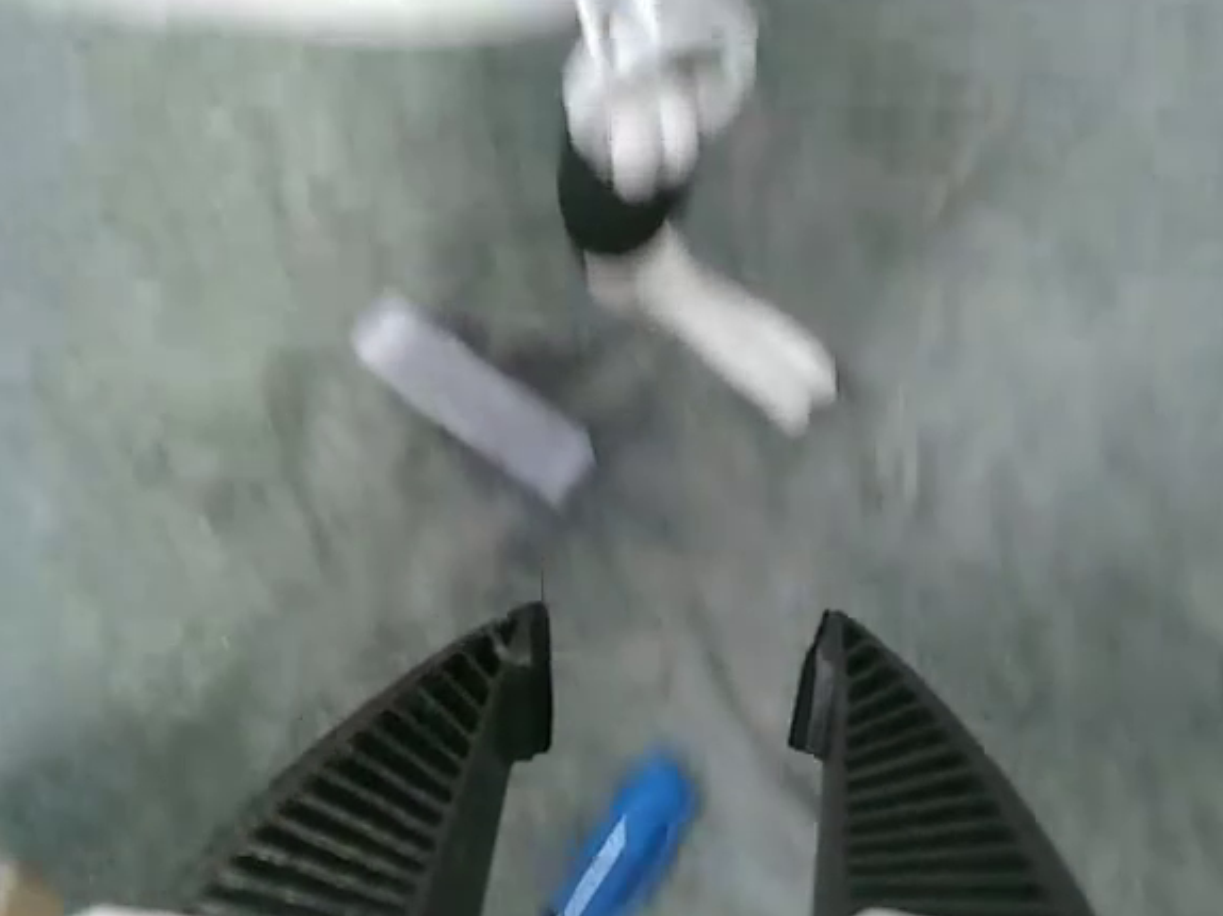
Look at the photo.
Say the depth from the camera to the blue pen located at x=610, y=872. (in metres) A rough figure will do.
0.20 metres
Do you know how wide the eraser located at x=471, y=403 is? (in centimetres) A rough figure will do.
2 centimetres
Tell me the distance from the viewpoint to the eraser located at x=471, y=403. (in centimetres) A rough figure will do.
22 centimetres
